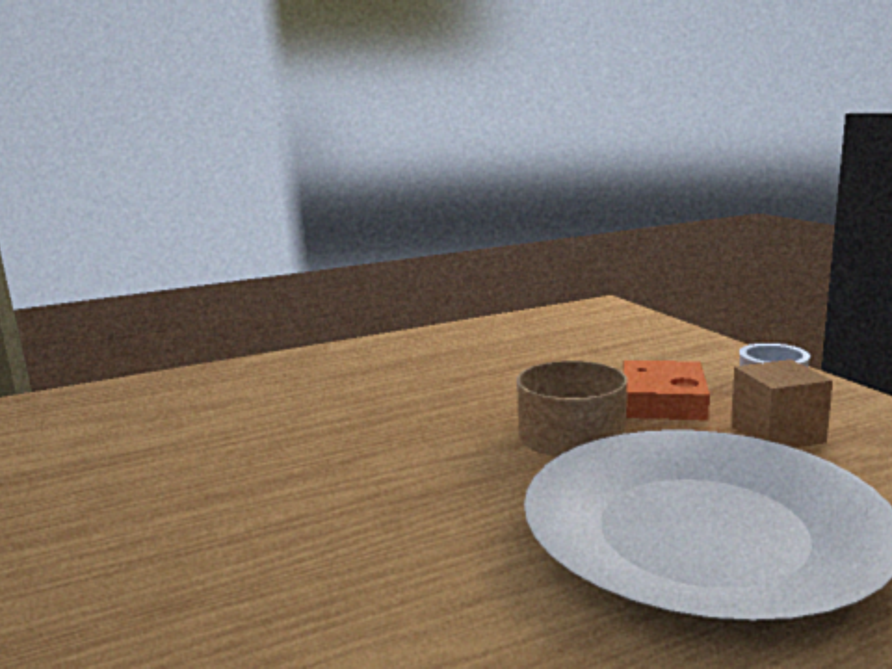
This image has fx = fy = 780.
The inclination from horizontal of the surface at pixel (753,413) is 90 deg.
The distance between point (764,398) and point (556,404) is 5.2 in.
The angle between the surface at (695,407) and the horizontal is 90 deg.
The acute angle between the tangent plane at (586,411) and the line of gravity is 0 deg.
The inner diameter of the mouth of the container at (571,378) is 2.8 in.
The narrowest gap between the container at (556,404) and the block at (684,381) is 0.4 in.
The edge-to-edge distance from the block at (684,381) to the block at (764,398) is 0.6 in.
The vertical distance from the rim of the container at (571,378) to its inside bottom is 1.3 in.
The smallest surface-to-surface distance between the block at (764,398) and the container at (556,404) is 2.9 in.
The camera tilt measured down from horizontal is 17 deg.
